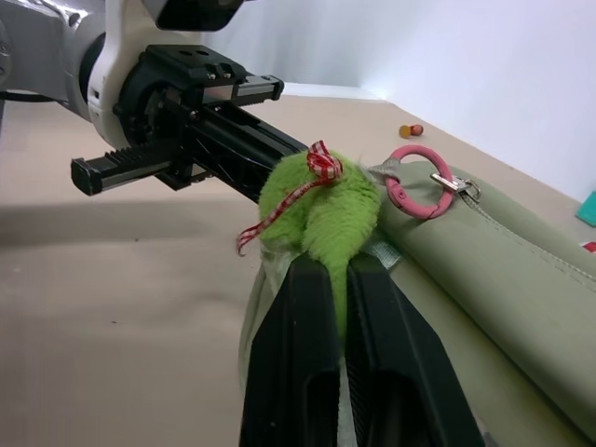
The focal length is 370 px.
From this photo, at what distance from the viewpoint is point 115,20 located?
14.5 cm

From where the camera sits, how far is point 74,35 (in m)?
0.169

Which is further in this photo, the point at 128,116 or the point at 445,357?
the point at 128,116

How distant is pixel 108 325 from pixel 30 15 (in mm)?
173

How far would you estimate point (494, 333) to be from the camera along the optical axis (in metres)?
0.089

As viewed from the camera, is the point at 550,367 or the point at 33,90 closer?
the point at 550,367

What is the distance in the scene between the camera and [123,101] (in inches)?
6.40

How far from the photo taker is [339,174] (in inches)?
3.72

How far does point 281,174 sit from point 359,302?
50 millimetres

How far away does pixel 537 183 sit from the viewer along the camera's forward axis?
0.616 meters

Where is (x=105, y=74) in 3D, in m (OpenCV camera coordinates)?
(-0.079, -0.063, 0.156)

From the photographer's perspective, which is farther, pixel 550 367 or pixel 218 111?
pixel 218 111

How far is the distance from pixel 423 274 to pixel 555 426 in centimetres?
4.5

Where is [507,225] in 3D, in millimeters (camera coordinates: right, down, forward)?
(61, 1, 104)

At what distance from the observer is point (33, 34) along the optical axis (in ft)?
0.567

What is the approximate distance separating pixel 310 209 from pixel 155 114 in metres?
0.102

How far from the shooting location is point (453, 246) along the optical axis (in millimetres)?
99
